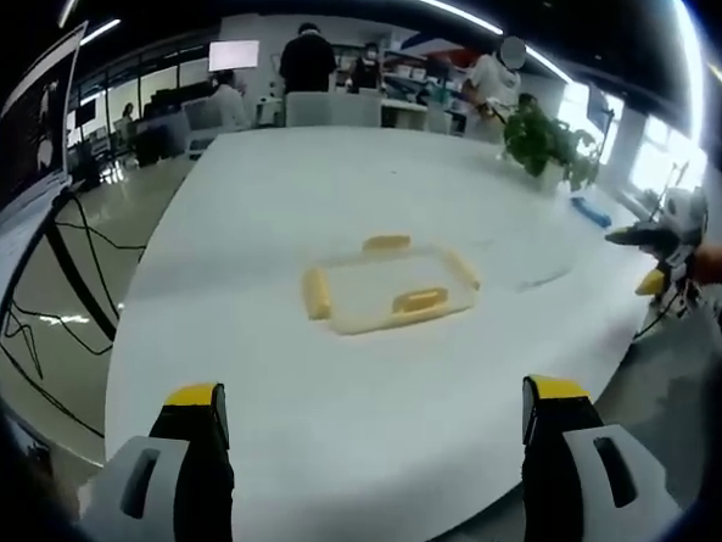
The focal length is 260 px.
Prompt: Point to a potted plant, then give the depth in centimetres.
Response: 543,143, 59.5 cm

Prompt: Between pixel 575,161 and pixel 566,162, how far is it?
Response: 4.4 cm

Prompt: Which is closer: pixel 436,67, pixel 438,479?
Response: Pixel 438,479

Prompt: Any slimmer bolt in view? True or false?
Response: False

